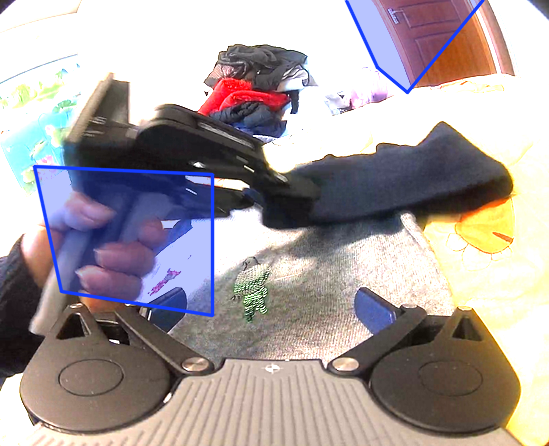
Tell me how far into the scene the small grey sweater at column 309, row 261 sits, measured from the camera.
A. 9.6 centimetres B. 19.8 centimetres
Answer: B
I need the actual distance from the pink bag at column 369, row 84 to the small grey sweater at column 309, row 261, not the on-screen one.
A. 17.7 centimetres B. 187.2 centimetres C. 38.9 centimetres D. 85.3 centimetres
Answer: B
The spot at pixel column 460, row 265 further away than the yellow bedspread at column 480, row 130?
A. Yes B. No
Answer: B
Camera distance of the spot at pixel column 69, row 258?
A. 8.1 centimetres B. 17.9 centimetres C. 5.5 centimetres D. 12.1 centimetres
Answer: D
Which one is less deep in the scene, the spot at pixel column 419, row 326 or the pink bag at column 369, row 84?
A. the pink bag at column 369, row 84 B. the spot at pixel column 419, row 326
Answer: B
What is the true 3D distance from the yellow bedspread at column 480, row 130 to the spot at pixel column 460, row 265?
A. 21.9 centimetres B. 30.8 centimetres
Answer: A
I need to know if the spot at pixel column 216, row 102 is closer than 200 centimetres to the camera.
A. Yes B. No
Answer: A
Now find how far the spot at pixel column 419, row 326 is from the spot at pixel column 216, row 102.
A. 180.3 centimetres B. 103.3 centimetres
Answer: A
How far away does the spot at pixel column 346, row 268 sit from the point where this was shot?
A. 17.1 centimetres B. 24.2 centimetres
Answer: A
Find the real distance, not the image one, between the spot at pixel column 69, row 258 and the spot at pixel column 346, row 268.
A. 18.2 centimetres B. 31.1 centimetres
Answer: A
